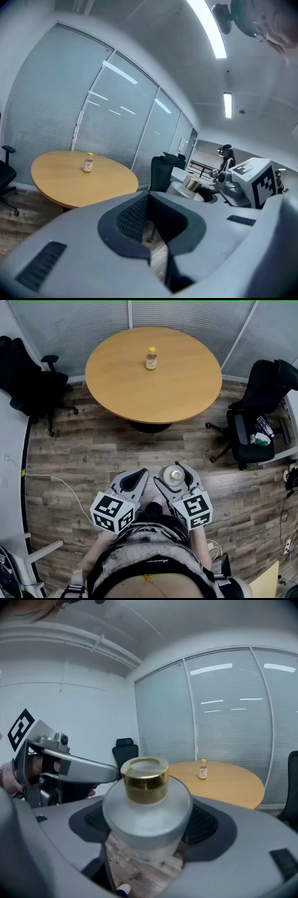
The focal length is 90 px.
What's the distance to pixel [90, 692] from the camera position? Answer in feet. Leave out the unit. 4.2
Find the distance between pixel [118, 749] and the camera. Answer in feet. Leave out the unit. 5.5
Say the depth of pixel [226, 764]. Answer in feet. Leave out the unit. 3.0
Give me the range from the camera to pixel [178, 716]. Answer in feet. Leave out the unit. 4.3
the depth at pixel [74, 683]? Answer in feet. Leave out the unit. 3.5
